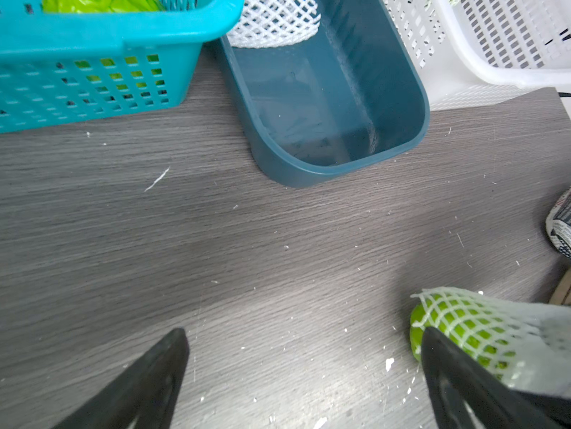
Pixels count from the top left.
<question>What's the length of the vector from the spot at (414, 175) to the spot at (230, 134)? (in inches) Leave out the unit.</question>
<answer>8.1</answer>
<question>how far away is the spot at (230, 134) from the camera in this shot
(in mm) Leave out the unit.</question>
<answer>215</answer>
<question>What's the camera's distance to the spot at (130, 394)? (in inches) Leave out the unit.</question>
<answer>2.8</answer>
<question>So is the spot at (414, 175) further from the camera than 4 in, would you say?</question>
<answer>yes</answer>
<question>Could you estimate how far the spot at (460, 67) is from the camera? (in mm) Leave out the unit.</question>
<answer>185</answer>
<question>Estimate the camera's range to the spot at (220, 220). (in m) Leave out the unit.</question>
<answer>0.196</answer>
